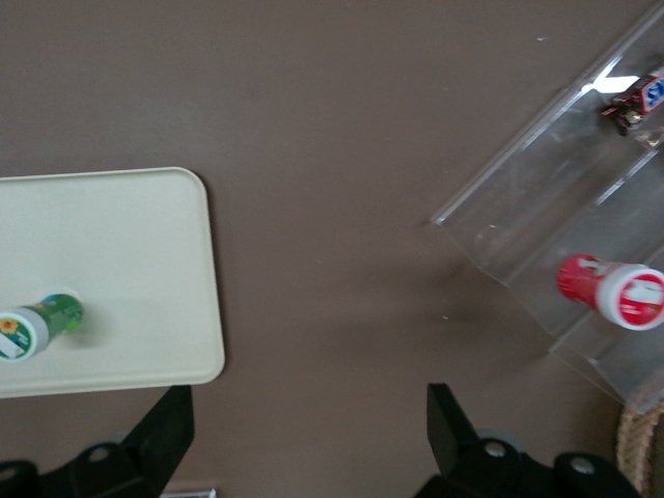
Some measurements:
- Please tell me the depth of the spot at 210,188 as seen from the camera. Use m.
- About 0.476 m from the camera.
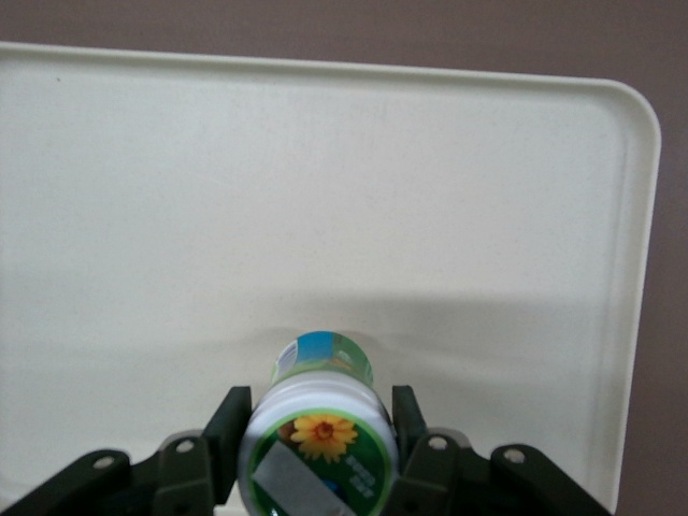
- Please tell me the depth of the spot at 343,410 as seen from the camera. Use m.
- About 0.131 m from the camera.
